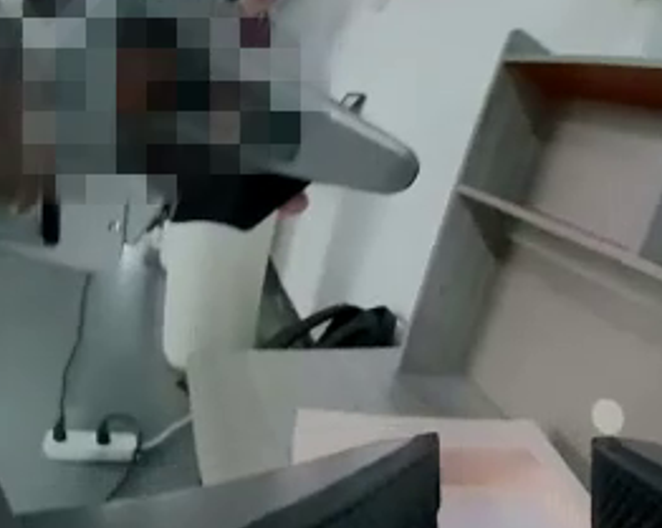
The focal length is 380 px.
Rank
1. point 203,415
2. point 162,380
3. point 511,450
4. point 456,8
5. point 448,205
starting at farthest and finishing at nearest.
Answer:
point 162,380
point 456,8
point 448,205
point 203,415
point 511,450

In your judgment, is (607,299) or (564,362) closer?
(607,299)

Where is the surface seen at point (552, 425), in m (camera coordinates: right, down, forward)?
(0.318, 0.261, 0.494)

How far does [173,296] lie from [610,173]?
3.913 feet

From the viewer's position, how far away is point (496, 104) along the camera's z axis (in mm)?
528

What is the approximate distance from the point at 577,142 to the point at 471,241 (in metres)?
0.25

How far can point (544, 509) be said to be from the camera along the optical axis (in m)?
0.33

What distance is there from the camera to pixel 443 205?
807mm

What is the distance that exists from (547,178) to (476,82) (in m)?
0.34

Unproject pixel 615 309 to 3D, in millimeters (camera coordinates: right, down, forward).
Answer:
(370, 68, 410)

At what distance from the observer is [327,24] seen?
203.9cm

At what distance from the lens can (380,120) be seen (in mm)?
1167

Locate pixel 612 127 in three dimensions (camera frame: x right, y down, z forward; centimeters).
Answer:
(39.4, -20.9, 43.1)

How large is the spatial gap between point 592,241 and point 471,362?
0.41 metres

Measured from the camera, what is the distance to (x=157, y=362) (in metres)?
1.22

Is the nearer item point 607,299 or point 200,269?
point 607,299

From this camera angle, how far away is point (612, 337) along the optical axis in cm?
41.1

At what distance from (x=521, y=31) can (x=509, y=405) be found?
630mm

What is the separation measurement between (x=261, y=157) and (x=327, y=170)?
0.083 ft

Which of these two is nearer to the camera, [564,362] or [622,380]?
[622,380]

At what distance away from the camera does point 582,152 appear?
48.0 centimetres

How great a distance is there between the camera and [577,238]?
0.35 metres

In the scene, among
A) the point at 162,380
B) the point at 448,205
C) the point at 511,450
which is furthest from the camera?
the point at 162,380
